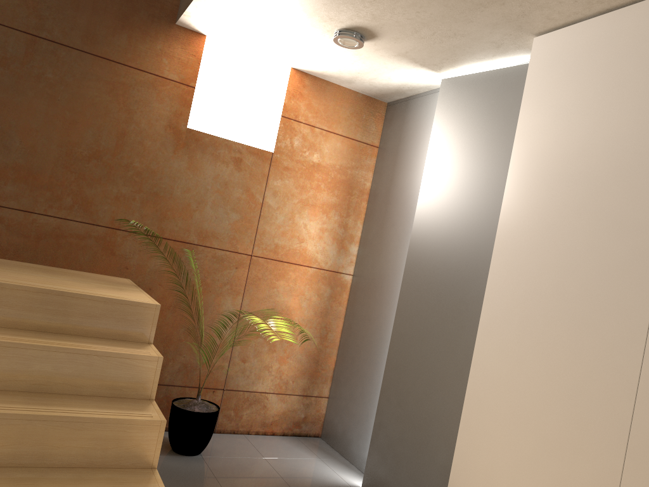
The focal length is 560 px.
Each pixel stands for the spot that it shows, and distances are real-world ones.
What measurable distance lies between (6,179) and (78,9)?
1.06 m

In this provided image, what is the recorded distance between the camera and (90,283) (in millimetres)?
2819

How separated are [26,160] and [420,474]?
2.78 meters

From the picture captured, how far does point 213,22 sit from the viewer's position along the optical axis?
333cm

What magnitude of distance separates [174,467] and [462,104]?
2.60 meters

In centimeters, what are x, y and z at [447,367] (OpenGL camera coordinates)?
(66, -66, -300)

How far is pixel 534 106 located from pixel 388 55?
1.03 m

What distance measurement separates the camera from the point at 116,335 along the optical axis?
2479mm

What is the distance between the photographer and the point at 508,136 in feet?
9.71

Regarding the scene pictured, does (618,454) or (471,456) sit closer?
(618,454)

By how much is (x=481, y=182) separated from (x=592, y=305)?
3.56 ft

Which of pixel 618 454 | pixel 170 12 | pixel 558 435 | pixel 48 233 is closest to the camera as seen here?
pixel 618 454

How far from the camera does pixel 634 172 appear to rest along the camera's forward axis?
2.09 m

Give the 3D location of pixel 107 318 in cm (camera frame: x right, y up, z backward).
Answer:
(-95, -33, -246)

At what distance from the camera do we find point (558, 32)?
2.55 metres

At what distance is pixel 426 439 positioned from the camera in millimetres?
3028

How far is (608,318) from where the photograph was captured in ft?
6.78

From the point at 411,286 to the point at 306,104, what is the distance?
1.50 metres

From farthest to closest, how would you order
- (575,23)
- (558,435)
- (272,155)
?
(272,155)
(575,23)
(558,435)

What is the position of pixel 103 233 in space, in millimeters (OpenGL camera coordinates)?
(-1323, 59, -3366)

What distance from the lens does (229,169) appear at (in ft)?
12.1

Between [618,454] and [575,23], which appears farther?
[575,23]

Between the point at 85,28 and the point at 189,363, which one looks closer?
the point at 85,28
